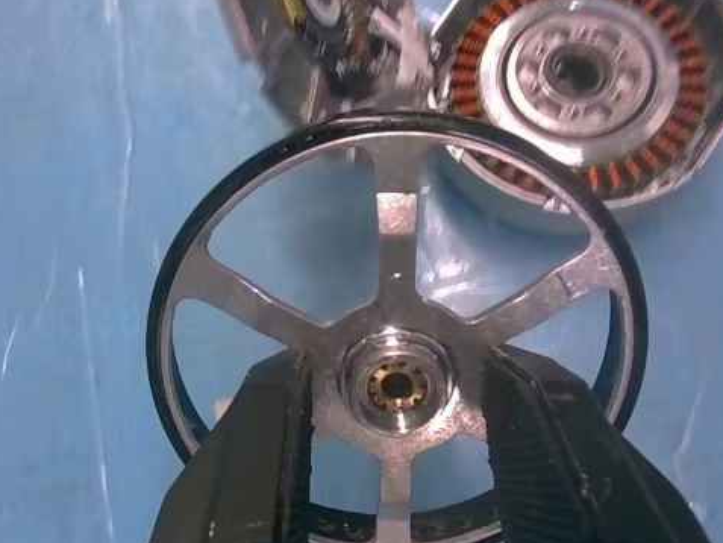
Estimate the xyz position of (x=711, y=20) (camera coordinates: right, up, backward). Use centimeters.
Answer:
(10.2, 7.3, -18.1)

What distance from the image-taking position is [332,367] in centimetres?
10.2

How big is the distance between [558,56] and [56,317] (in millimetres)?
198

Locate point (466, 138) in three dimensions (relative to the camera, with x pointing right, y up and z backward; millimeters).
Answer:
(17, 21, -98)

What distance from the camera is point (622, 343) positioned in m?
0.109

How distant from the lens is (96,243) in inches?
8.92

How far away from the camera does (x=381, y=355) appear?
10.1 centimetres

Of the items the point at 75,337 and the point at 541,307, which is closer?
the point at 541,307

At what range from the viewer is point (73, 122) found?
0.243 meters

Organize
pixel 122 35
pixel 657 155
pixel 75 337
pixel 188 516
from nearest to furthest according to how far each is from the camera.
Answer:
pixel 188 516 → pixel 657 155 → pixel 75 337 → pixel 122 35

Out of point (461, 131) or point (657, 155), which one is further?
point (657, 155)

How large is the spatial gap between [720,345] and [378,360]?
140 mm

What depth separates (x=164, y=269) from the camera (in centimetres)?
10.2

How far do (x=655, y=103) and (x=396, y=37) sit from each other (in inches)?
3.09

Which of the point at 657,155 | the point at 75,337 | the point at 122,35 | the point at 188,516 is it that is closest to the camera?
the point at 188,516

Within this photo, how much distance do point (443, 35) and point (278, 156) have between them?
0.116m

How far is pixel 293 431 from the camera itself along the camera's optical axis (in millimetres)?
74

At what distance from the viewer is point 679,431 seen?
184 mm

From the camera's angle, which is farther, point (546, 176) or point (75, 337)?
point (75, 337)

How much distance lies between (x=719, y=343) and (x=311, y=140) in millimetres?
156

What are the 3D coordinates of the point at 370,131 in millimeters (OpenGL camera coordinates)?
(1, 22, -97)

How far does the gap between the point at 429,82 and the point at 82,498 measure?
0.181m

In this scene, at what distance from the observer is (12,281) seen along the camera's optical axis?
0.745 ft
